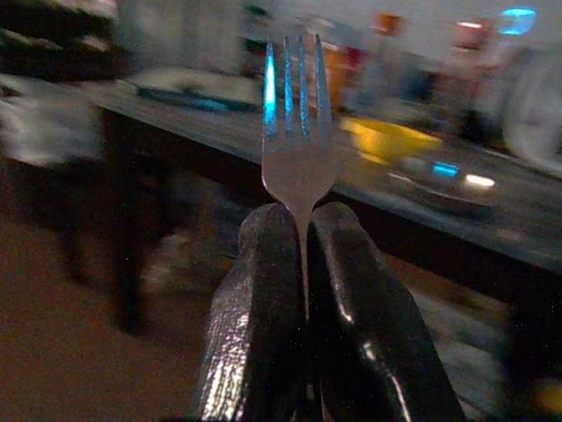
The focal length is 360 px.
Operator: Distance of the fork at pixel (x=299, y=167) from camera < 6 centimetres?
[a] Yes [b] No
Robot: b
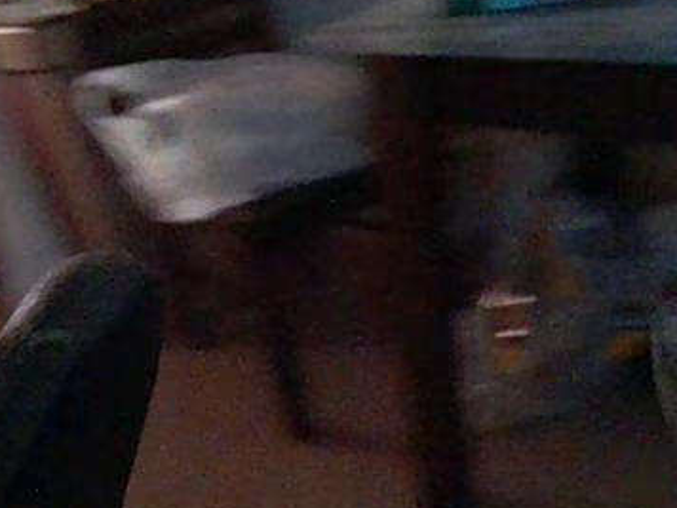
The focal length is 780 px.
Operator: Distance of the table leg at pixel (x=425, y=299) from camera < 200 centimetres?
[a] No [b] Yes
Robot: b
